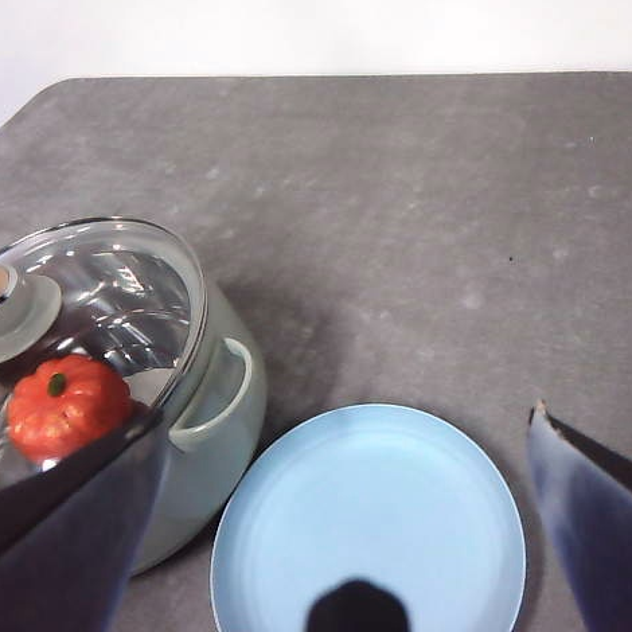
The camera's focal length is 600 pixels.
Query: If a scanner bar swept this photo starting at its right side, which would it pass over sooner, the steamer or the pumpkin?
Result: the steamer
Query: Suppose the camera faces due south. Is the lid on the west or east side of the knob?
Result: west
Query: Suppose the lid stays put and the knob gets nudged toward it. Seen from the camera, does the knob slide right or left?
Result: right
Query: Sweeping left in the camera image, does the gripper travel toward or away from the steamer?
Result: toward
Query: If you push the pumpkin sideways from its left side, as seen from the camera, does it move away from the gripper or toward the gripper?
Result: toward the gripper
